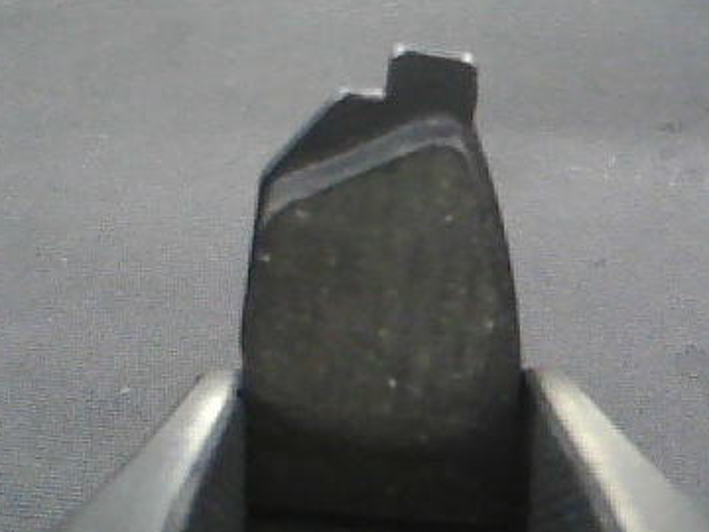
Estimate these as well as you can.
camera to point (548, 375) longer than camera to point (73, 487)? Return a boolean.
False

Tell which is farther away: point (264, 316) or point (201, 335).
point (201, 335)

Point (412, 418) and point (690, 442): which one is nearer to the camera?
point (412, 418)

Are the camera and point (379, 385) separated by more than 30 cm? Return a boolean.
False

